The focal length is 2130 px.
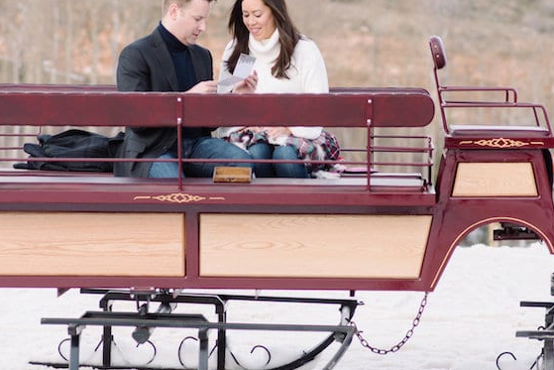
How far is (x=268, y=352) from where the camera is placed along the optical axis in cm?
1037

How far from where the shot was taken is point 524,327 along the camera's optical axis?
12.9 metres

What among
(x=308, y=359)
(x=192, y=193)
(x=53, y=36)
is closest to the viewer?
(x=192, y=193)

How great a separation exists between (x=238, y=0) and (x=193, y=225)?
1390 mm

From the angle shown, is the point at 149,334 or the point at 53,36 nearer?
the point at 149,334

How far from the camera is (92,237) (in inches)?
343

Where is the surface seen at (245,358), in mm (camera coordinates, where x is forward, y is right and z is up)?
(10497, -156, -855)

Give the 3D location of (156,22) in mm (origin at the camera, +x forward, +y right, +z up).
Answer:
(27641, -1570, 2110)

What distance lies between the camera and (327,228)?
8644 millimetres

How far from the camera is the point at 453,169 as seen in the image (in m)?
8.62

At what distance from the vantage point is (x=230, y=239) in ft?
28.4

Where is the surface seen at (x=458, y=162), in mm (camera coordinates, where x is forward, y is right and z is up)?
(8620, 733, 92)

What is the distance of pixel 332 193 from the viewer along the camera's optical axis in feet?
27.9

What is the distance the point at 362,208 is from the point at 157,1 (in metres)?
19.7

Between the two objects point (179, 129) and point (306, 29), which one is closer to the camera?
point (179, 129)

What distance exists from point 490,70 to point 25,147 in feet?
62.9

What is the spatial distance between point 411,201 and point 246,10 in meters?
1.51

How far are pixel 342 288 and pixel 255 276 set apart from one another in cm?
36

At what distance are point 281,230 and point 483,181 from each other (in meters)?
0.84

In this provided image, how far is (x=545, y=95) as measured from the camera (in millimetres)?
28333

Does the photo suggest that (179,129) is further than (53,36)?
No

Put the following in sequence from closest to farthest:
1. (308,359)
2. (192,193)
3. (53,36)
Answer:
(192,193)
(308,359)
(53,36)

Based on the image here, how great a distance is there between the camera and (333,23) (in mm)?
28954
